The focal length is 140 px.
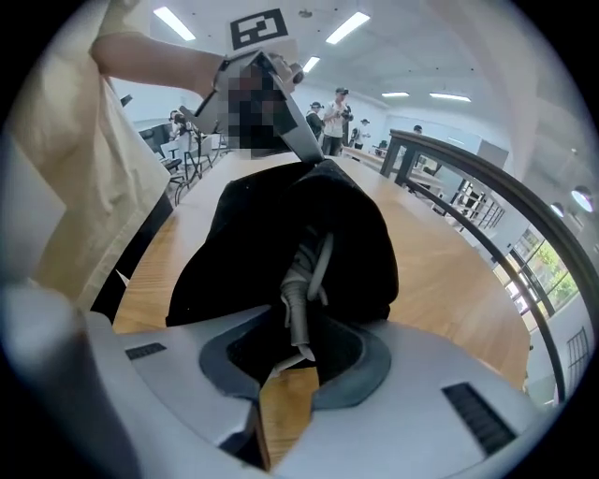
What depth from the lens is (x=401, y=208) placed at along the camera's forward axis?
36.4cm

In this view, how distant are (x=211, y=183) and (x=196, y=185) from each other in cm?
4.7

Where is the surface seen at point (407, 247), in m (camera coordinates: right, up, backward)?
(0.208, -0.023, -0.233)

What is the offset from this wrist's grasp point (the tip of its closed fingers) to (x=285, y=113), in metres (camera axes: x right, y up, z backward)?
(-0.006, 0.170, -0.004)

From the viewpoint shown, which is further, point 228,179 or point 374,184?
point 374,184

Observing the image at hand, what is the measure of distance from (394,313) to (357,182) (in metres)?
0.457

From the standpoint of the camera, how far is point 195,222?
0.221m

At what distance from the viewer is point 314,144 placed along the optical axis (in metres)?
0.134

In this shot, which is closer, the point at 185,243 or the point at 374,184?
the point at 185,243

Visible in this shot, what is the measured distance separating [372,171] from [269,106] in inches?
29.31

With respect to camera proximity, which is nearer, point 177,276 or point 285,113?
point 285,113

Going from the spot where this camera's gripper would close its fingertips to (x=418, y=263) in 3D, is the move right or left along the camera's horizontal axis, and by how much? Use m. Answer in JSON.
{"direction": "right", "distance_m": 0.217}

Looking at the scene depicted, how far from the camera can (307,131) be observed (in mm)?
124

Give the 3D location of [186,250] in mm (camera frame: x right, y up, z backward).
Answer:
(-164, -21, -174)

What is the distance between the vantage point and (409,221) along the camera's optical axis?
12.31 inches

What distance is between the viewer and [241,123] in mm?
130

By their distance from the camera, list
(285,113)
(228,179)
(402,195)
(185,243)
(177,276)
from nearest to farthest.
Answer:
(285,113)
(177,276)
(185,243)
(228,179)
(402,195)

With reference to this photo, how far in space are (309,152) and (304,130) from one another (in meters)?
0.024

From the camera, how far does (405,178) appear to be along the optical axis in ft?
2.028

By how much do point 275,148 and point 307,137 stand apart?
0.054m

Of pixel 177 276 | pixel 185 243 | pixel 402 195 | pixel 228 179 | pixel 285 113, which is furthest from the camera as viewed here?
pixel 402 195

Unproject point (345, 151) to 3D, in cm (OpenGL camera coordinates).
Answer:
(58.2, 106.5, -157.6)

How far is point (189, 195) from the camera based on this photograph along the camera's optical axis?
0.293 metres

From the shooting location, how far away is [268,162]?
0.544 m

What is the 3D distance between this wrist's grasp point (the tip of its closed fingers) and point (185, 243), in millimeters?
188

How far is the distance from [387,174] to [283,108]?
890 millimetres
